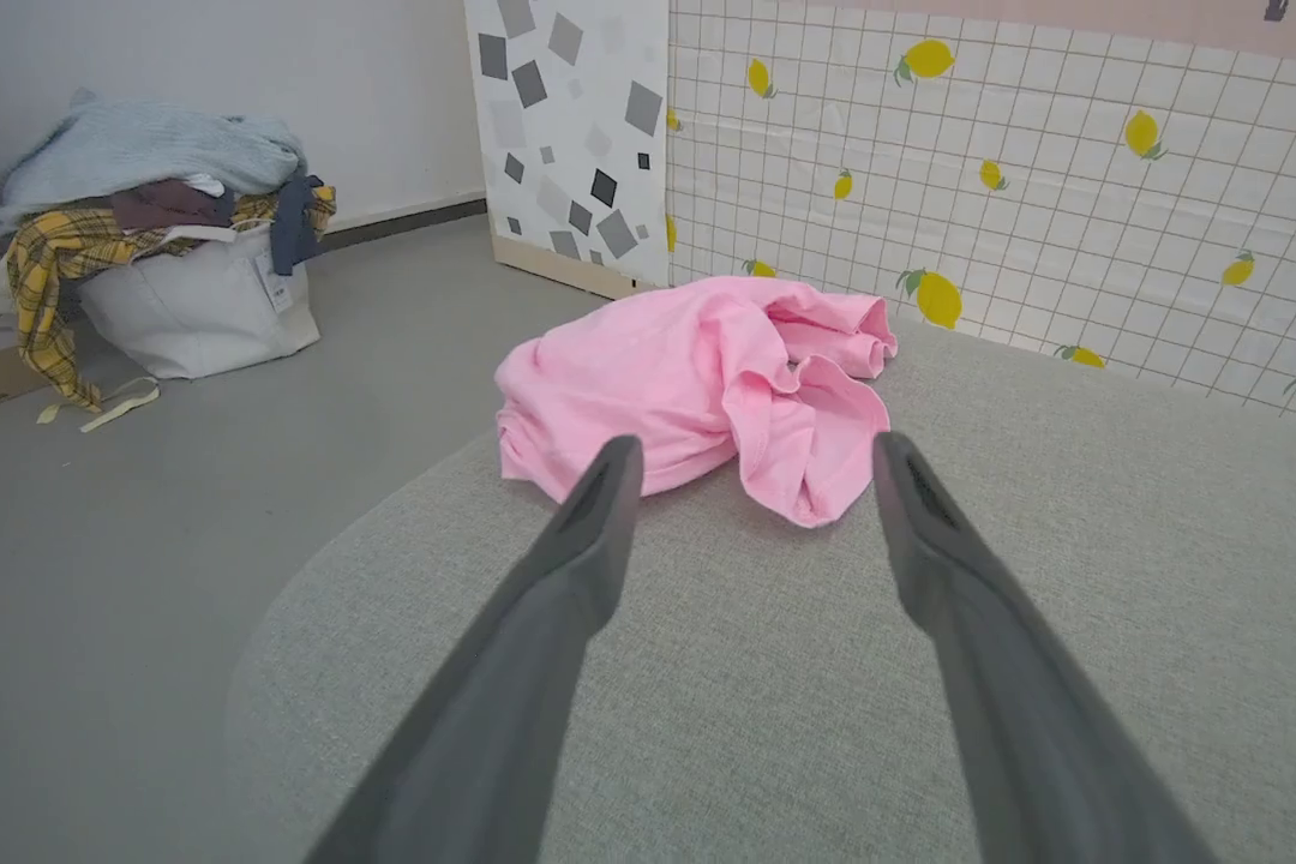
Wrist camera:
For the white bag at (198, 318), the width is 21.2 cm.
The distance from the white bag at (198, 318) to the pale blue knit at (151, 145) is 27.7 cm.
